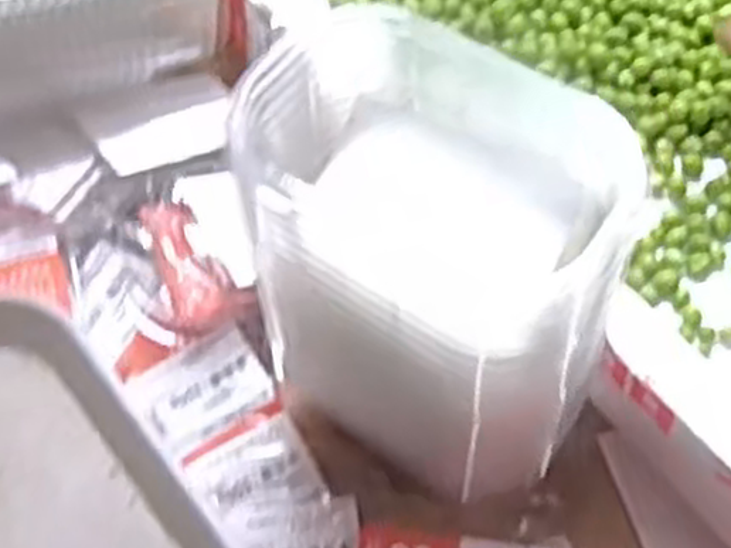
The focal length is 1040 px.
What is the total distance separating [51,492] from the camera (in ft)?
1.229

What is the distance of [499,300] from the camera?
0.333m

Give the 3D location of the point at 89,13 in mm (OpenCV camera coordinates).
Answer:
(-132, -127, 499)

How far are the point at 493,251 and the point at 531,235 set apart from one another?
1.3 centimetres

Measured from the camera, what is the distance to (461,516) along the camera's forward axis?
1.507ft

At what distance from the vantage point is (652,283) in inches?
18.00

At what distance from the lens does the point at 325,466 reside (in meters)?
0.455

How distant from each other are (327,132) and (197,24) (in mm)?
191

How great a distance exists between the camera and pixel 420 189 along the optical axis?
0.350m

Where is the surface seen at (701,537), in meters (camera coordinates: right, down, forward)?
(0.137, 0.105, 0.429)

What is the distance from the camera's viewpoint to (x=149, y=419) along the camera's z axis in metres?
0.465

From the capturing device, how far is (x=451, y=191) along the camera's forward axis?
0.348 m

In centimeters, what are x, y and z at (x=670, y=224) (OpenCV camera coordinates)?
(14.0, -2.4, 46.9)

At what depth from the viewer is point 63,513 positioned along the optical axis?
372mm
